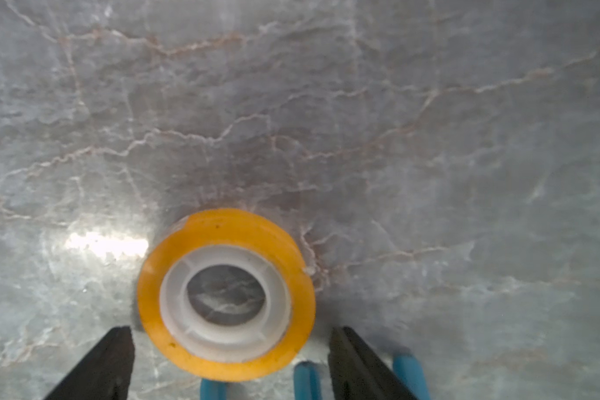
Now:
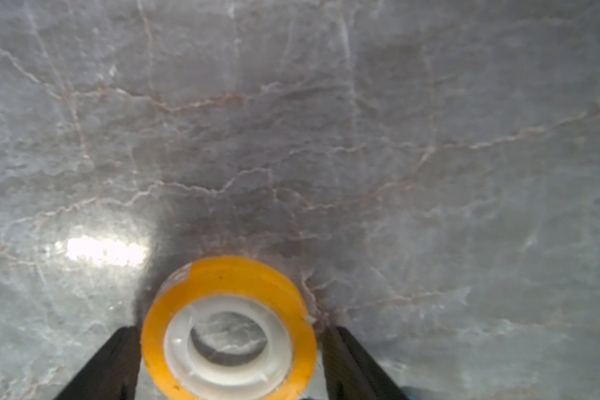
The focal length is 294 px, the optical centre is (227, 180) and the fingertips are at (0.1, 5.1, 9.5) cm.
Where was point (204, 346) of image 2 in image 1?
[201, 305]
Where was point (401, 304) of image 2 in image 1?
[403, 260]
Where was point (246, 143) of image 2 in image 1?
[244, 88]
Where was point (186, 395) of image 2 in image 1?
[182, 352]
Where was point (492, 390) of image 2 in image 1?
[496, 353]
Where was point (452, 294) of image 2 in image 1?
[455, 249]
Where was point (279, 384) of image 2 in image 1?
[277, 341]
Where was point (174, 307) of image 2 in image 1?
[170, 260]
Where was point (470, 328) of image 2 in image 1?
[474, 286]
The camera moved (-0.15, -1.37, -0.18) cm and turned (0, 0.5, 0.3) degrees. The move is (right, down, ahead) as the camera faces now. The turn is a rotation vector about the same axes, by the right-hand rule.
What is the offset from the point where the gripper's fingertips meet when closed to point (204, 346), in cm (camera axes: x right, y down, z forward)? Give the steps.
In image 1: (201, 305)
Lens distortion: small
With the camera's turn undone = (201, 305) rotated by (0, -0.5, -0.3) degrees = (199, 305)
Shift in y = 305 - 346 = -41 px
Pixels from centre = 305 - 180 = 125 px
Depth = (focal length * move down - pixels from centre * move ahead) / shift = (294 * (-1.37) - 125 * (-0.18)) / (-41) = (-402.78 - (-22.5)) / (-41) = -380.28 / (-41) = 9.3 cm
Right of the camera: about -0.7 cm
Down from the camera: about 4.9 cm
Offset = (right, down, depth) - fingertips = (-0.7, 4.9, 9.3) - (0.1, 5.1, 9.5) = (-0.8, -0.2, -0.2) cm
Is that point where the fingertips would close? yes
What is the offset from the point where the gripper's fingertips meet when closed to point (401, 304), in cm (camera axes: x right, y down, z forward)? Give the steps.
In image 1: (403, 260)
Lens distortion: small
With the camera's turn undone = (403, 260) rotated by (0, -0.5, -0.3) degrees = (400, 259)
Shift in y = 259 - 304 = -45 px
Pixels from centre = 259 - 180 = 79 px
Depth = (focal length * move down - pixels from centre * move ahead) / shift = (294 * (-1.37) - 79 * (-0.18)) / (-45) = (-402.78 - (-14.22)) / (-45) = -388.56 / (-45) = 8.6 cm
Right of the camera: about 5.1 cm
Down from the camera: about 3.4 cm
Offset = (right, down, depth) - fingertips = (5.1, 3.4, 8.6) - (0.1, 5.1, 9.5) = (5.0, -1.7, -0.9) cm
Is that point where the fingertips would close? no
